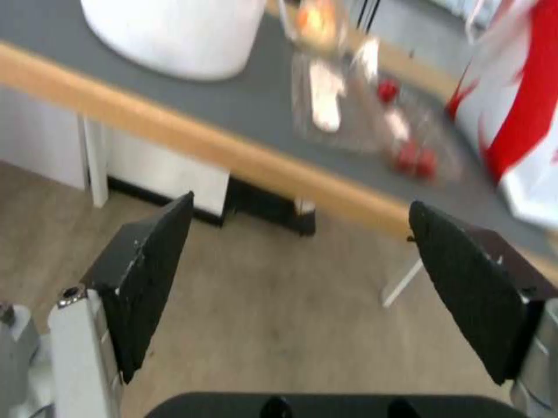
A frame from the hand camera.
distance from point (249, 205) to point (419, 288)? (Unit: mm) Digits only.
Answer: 877
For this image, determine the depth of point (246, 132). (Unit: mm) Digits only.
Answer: 317
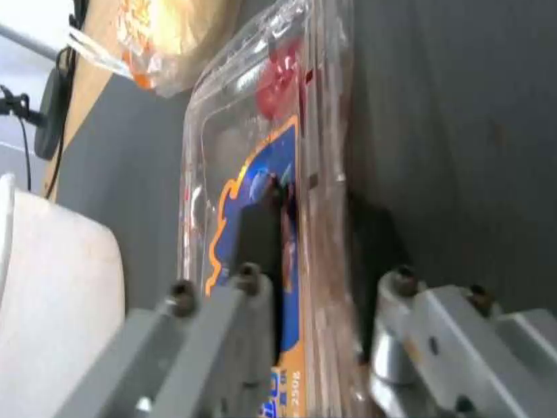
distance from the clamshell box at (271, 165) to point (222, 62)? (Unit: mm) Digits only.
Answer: 79
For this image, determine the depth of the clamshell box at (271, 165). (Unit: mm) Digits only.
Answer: 147
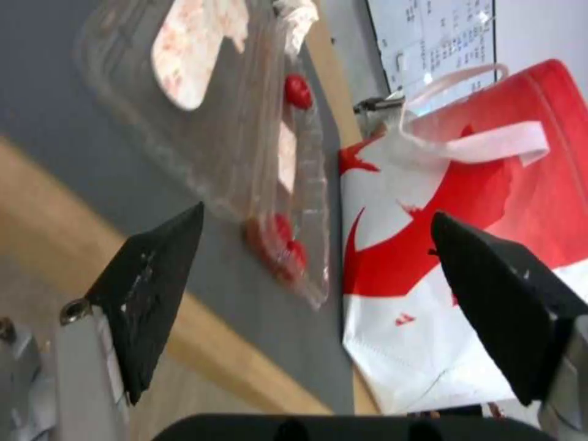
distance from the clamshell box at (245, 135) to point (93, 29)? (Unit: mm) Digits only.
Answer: 120
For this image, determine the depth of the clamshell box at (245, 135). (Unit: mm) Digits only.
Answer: 241
